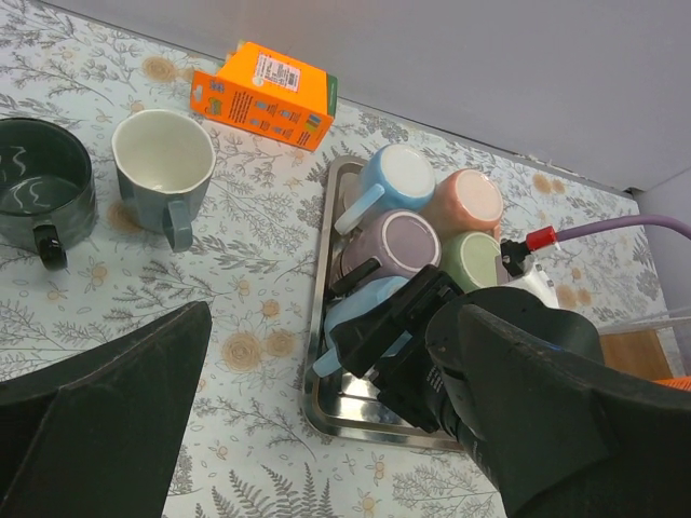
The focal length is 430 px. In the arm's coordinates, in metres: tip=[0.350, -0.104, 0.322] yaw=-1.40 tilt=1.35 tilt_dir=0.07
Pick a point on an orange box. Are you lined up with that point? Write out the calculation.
Orange box: at (265, 92)
Where the gripper would land if lowered vertically: (205, 408)
Error right in the picture ~ 0.005 m
Error up in the picture ~ 0.325 m
Picture right, in the arm's axes = (cos(yaw), sin(yaw)) = (cos(-1.40), sin(-1.40)) = (0.170, -0.985)
Picture up, in the arm's axes = (-sin(yaw), cos(yaw)) = (0.985, 0.170)
Move = error right * picture right + error up * picture up = 0.005 * (0.170, -0.985) + 0.325 * (0.985, 0.170) = (0.321, 0.050) m
New position = tip + move = (0.350, -0.104) + (0.321, 0.050) = (0.671, -0.054) m
Distance to move = sqrt(0.321**2 + 0.050**2) = 0.325 m
Lined up (within 0.02 m)? 0.325 >= 0.02, so no
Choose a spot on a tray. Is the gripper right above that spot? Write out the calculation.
Tray: at (341, 407)
Where the gripper would land if lowered vertically: (205, 408)
Error right in the picture ~ 0.138 m
Error up in the picture ~ 0.009 m
Picture right, in the arm's axes = (cos(yaw), sin(yaw)) = (cos(-1.40), sin(-1.40)) = (0.170, -0.985)
Picture up, in the arm's axes = (-sin(yaw), cos(yaw)) = (0.985, 0.170)
Move = error right * picture right + error up * picture up = 0.138 * (0.170, -0.985) + 0.009 * (0.985, 0.170) = (0.032, -0.134) m
New position = tip + move = (0.350, -0.104) + (0.032, -0.134) = (0.382, -0.238) m
Distance to move = sqrt(0.032**2 + (-0.134)**2) = 0.138 m
Lined up (within 0.02 m)? 0.138 >= 0.02, so no
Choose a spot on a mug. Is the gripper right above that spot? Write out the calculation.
Mug: at (164, 153)
Where the gripper would land if lowered vertically: (205, 408)
Error right in the picture ~ -0.080 m
Error up in the picture ~ 0.214 m
Picture right, in the arm's axes = (cos(yaw), sin(yaw)) = (cos(-1.40), sin(-1.40)) = (0.170, -0.985)
Picture up, in the arm's axes = (-sin(yaw), cos(yaw)) = (0.985, 0.170)
Move = error right * picture right + error up * picture up = -0.080 * (0.170, -0.985) + 0.214 * (0.985, 0.170) = (0.197, 0.115) m
New position = tip + move = (0.350, -0.104) + (0.197, 0.115) = (0.547, 0.011) m
Distance to move = sqrt(0.197**2 + 0.115**2) = 0.228 m
Lined up (within 0.02 m)? 0.228 >= 0.02, so no
